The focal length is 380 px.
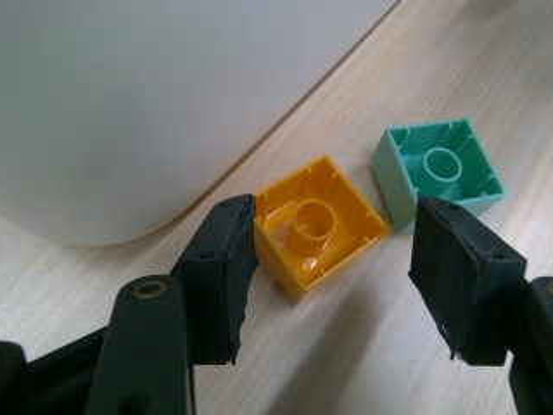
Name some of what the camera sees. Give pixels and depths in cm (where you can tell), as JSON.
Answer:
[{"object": "mint-green brick", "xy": [439, 163], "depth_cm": 12.4}, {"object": "orange brick", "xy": [318, 227]}]

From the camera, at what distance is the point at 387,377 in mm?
111

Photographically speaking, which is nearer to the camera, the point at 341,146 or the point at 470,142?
the point at 470,142

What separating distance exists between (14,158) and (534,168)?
17.2cm

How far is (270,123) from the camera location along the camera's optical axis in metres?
0.133

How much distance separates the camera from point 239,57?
3.63 inches

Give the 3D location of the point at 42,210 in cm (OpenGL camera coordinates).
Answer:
(-5.2, -0.1, -8.8)

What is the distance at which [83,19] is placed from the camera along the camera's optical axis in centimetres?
5.6

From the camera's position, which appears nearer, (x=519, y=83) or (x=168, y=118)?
(x=168, y=118)

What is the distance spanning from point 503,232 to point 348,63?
9.7cm

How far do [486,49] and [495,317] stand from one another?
0.521 ft

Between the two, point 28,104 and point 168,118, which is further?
point 168,118

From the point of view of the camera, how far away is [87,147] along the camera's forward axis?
0.074m

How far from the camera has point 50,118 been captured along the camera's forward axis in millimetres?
64

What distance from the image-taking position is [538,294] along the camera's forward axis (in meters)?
0.059

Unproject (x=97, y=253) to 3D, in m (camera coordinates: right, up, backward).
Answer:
(-0.057, -0.015, -0.124)

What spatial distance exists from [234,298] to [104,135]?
4.1 cm

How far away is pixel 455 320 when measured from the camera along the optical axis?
0.244 feet
